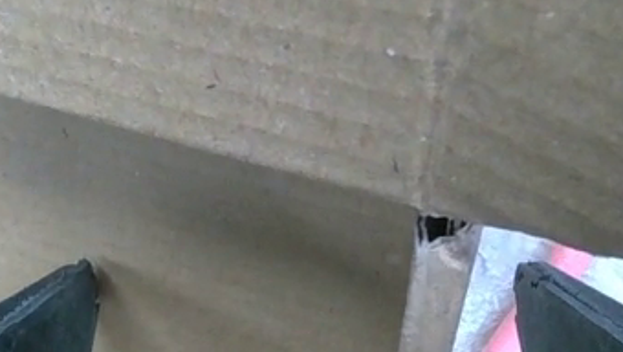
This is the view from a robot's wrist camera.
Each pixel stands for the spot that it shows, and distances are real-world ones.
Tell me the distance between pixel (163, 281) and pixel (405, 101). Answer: 0.090 m
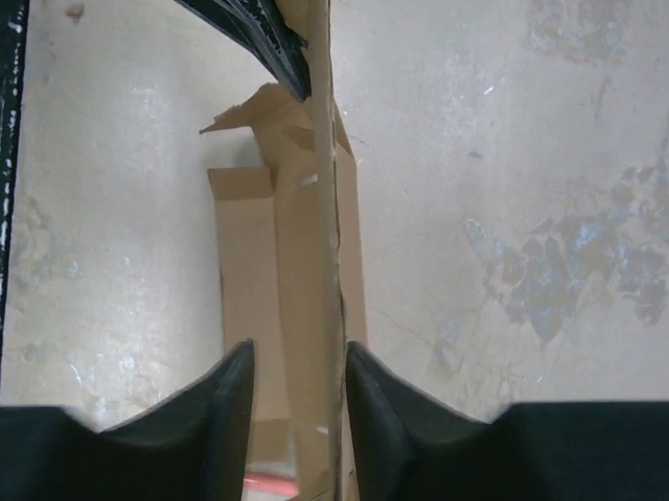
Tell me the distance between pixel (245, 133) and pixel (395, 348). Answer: 0.209 m
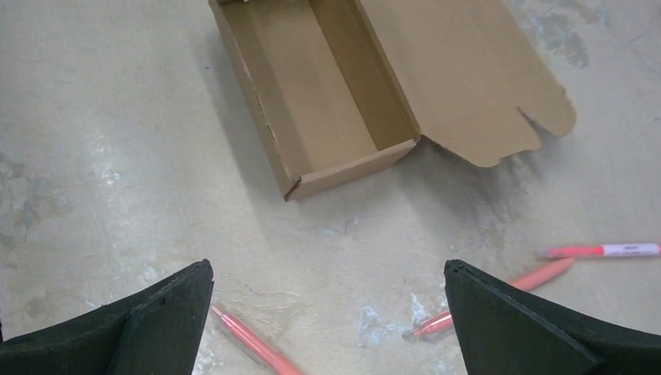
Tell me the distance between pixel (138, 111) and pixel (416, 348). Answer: 0.287 m
